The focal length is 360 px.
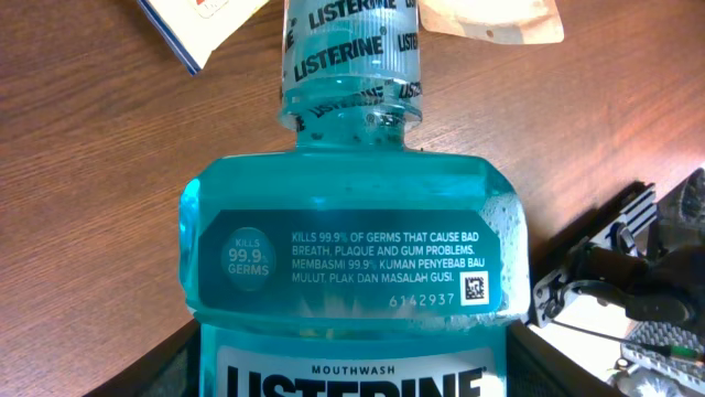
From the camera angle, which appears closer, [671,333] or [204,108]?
[204,108]

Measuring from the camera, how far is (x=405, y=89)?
77mm

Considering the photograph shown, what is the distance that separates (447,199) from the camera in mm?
67

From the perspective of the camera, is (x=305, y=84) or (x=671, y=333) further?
(x=671, y=333)

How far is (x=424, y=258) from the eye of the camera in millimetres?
65

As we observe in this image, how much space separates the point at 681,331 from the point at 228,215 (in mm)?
485

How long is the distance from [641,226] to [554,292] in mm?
219

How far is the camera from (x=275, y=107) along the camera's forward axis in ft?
0.89

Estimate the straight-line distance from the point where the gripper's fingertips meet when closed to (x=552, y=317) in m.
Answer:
0.47

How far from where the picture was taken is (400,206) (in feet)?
0.22

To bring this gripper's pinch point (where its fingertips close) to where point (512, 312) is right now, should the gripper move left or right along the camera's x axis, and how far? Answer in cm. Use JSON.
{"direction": "right", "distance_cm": 3.2}

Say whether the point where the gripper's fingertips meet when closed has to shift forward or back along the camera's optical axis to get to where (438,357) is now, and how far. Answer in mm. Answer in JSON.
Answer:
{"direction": "back", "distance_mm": 30}

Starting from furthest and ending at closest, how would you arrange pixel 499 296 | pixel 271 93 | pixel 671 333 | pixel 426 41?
pixel 671 333
pixel 426 41
pixel 271 93
pixel 499 296

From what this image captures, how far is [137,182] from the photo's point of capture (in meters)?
0.24

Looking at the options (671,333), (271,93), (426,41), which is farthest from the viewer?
(671,333)

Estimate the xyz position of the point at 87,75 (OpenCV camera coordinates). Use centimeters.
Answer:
(-16.1, -7.5, 21.5)

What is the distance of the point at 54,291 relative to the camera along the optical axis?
225 mm

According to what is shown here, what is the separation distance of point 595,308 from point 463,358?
579 mm

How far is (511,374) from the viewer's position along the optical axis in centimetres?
7.2

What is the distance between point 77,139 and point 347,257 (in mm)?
233

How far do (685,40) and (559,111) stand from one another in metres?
0.31

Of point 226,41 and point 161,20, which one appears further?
point 226,41

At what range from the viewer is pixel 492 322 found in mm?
69

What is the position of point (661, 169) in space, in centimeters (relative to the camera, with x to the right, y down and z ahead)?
(50.2, -4.8, 57.6)

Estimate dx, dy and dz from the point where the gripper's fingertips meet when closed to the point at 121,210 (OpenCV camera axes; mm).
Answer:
(-152, -26, 140)

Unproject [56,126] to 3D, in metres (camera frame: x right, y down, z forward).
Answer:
(-0.178, -0.044, 0.212)

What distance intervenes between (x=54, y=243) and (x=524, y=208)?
0.45 metres
